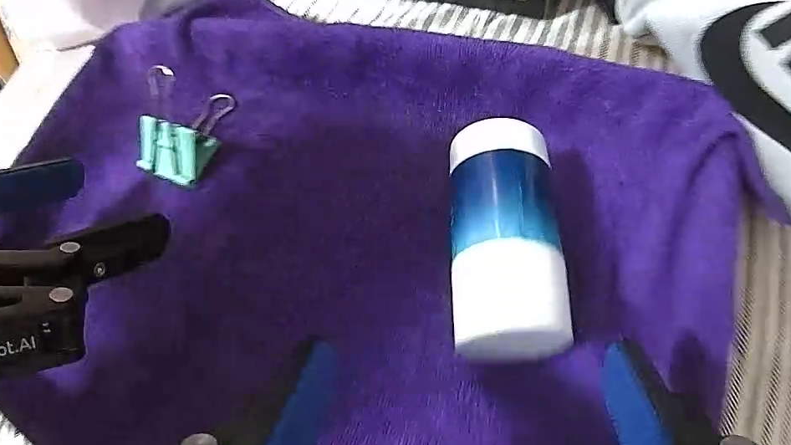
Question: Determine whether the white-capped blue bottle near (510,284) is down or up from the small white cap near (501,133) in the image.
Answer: down

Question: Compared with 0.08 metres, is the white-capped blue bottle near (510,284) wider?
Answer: no

